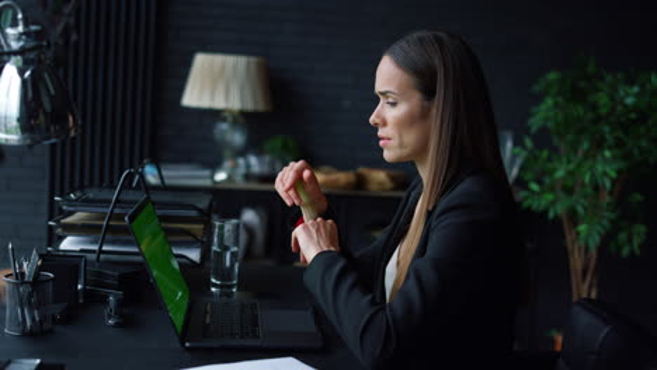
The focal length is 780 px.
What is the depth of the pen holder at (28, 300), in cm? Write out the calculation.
Edge pixels: (39, 271), (39, 333)
True span parallel to the image plane ≈ 13.1 cm
Span in the image = 333 - 271 = 62 px
Distance = focal length * true span / span in the image = 780 * 13.1 / 62 = 164.8 cm
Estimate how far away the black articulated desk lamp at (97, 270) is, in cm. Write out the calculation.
Edge pixels: (142, 165), (101, 293)
True span parallel to the image plane ≈ 32.9 cm
Span in the image = sqrt((142 - 101)^2 + (293 - 165)^2) = 134 px
Distance = focal length * true span / span in the image = 780 * 32.9 / 134 = 191.5 cm
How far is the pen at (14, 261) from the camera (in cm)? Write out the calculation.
Edge pixels: (10, 242), (17, 280)
True span parallel to the image plane ≈ 8.3 cm
Span in the image = sqrt((17 - 10)^2 + (280 - 242)^2) = 39 px
Distance = focal length * true span / span in the image = 780 * 8.3 / 39 = 166.0 cm
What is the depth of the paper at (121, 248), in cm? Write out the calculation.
Edge pixels: (58, 243), (203, 253)
True span parallel to the image plane ≈ 38.8 cm
Span in the image = sqrt((203 - 58)^2 + (253 - 243)^2) = 145 px
Distance = focal length * true span / span in the image = 780 * 38.8 / 145 = 208.7 cm
